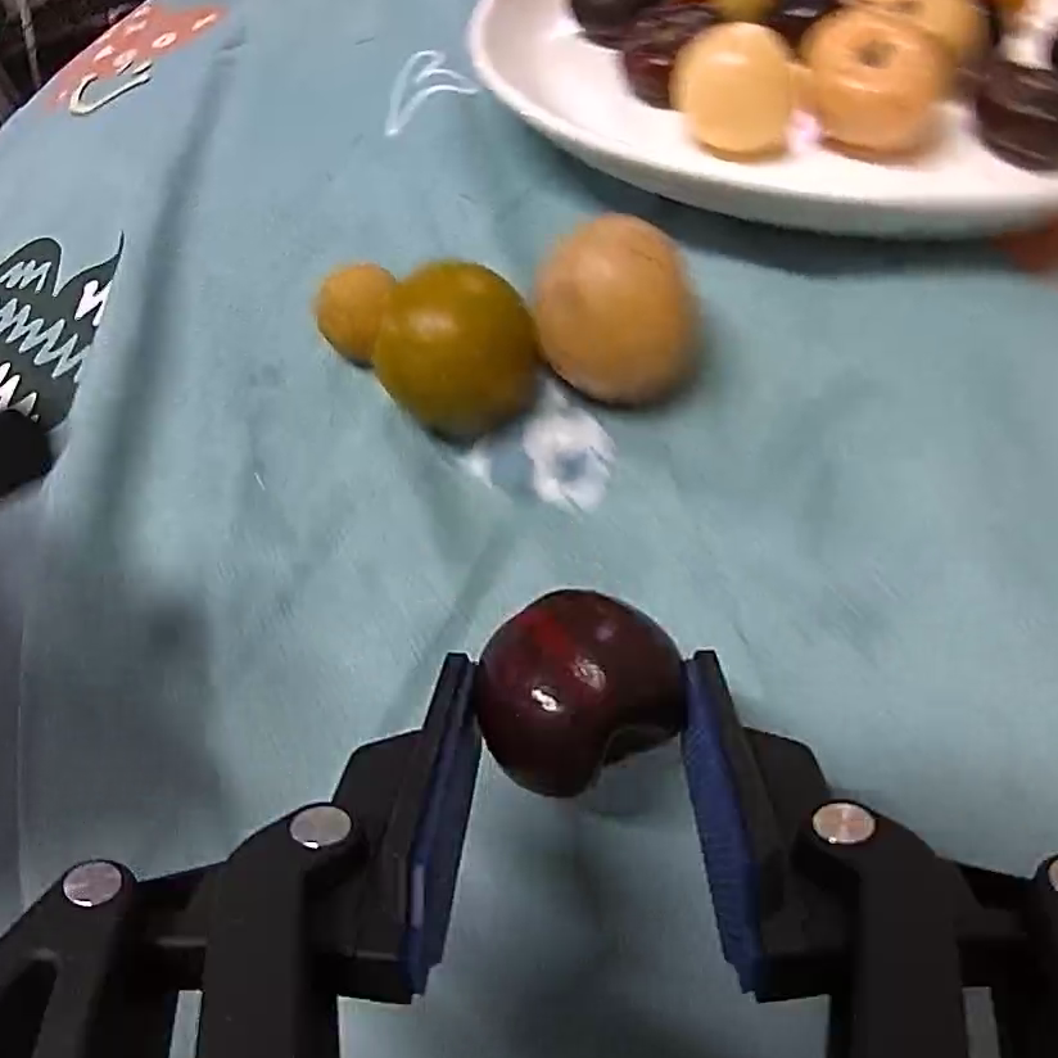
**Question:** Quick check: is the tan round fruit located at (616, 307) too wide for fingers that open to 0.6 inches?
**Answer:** yes

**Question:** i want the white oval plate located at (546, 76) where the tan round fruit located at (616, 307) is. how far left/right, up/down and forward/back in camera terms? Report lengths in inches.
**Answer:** right by 0.8, down by 4.2 and back by 3.6

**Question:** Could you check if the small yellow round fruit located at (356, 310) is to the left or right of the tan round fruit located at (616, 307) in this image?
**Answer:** left

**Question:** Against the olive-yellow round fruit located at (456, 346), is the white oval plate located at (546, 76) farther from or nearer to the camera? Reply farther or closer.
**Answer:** farther

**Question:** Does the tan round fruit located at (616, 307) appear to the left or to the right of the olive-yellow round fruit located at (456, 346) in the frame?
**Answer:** right

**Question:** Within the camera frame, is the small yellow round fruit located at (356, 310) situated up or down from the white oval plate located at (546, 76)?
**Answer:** down

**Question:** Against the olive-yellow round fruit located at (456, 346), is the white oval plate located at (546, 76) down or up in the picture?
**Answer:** up

